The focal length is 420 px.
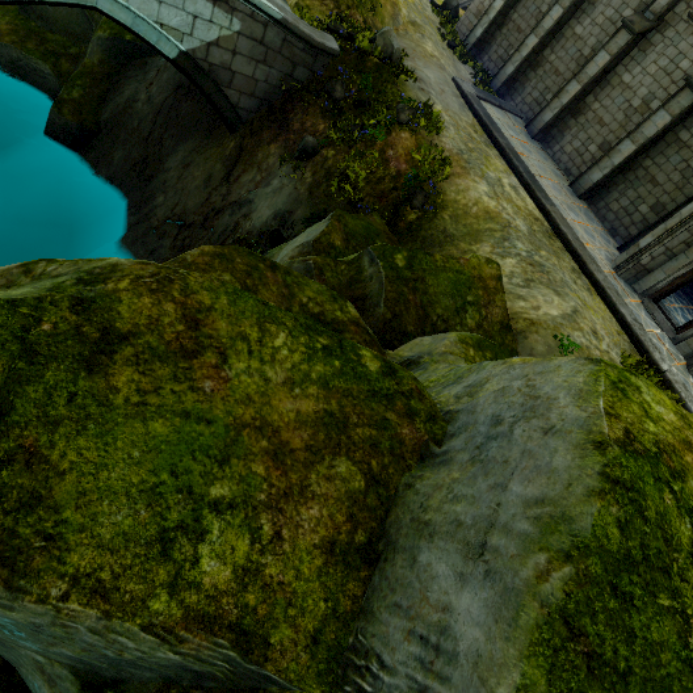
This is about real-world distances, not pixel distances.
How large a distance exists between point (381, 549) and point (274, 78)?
13.5m

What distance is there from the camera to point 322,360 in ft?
11.9

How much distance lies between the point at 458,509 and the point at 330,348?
1.69m

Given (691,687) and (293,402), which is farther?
(293,402)

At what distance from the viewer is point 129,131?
1521 centimetres

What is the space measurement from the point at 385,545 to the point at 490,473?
0.90 meters

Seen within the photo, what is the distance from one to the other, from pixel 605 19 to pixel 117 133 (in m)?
18.5

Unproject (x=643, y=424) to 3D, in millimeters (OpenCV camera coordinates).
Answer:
(1975, 519, 2787)

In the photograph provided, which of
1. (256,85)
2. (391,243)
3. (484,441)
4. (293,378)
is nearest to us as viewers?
(484,441)

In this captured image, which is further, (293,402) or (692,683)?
(293,402)

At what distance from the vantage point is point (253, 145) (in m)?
13.3

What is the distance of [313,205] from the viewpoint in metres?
12.4

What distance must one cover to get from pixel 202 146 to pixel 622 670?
1605cm

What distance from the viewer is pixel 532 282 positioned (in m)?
10.3

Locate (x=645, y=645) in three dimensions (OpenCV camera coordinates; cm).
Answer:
(153, 153, 213)

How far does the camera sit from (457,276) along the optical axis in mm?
8053

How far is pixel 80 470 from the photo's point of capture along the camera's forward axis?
8.02 feet

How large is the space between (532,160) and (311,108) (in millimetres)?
8311

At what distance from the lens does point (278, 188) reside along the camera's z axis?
12694mm

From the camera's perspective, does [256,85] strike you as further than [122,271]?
Yes

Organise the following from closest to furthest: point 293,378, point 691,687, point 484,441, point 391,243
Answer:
point 691,687 < point 484,441 < point 293,378 < point 391,243

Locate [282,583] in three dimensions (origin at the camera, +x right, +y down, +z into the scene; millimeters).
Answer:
(-399, 1483, 2615)

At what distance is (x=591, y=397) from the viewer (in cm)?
291
